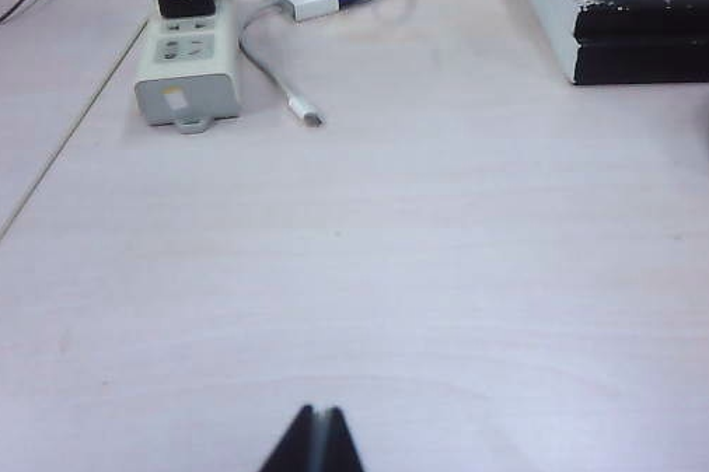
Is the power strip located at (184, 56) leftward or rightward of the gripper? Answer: left
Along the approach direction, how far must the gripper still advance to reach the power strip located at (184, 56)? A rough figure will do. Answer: 11 inches from the fingertips.
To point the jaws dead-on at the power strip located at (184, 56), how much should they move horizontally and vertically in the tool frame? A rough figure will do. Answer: It's 4 inches left and 2 inches down in the gripper's frame.
